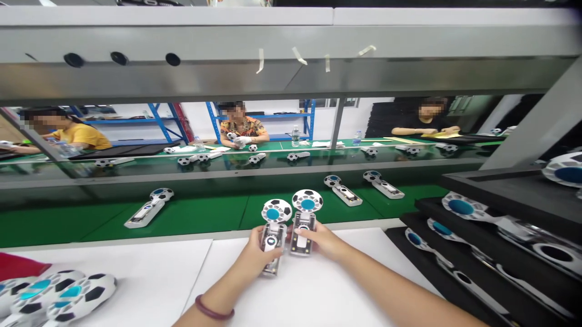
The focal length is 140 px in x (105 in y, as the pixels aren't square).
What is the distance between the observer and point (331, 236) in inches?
11.65

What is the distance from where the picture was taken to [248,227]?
399 mm

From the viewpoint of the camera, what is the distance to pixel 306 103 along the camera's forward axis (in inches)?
129.32

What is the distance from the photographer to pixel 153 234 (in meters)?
0.404

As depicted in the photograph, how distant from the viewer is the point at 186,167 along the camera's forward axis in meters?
0.877

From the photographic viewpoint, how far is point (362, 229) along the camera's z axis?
1.202 ft

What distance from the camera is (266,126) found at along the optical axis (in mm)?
3529
